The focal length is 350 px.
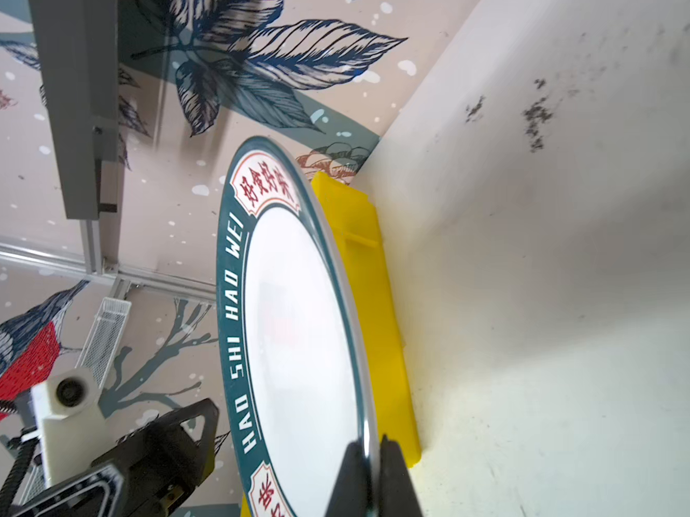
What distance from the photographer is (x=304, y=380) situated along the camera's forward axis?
16.0 centimetres

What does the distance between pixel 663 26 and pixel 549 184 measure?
0.358 ft

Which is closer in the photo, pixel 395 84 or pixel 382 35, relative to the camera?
pixel 382 35

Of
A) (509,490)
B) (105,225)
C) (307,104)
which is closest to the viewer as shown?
(509,490)

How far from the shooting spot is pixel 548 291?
23.5cm

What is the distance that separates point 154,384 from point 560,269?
905mm

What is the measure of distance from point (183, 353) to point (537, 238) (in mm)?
891

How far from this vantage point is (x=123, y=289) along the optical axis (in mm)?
897

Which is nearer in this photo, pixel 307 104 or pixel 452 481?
pixel 452 481

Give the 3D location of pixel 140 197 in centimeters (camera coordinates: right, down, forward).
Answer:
(-40.5, -11.5, 73.7)

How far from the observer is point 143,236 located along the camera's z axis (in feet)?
2.74

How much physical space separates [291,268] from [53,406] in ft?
0.80

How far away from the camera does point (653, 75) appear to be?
205 mm

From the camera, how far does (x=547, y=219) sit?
25.0 cm

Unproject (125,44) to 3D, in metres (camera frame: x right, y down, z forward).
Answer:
(-0.297, -0.274, 0.504)

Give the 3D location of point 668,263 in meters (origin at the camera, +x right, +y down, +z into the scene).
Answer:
(0.176, 0.003, 0.175)

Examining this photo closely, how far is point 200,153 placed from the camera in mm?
646

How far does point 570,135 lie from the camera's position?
0.25 metres

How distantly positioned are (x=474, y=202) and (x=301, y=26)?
328 millimetres

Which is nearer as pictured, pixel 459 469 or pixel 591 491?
pixel 591 491

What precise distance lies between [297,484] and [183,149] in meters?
0.61

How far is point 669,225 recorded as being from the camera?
17.8 centimetres

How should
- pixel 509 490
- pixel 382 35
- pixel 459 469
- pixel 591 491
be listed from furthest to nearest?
pixel 382 35 → pixel 459 469 → pixel 509 490 → pixel 591 491
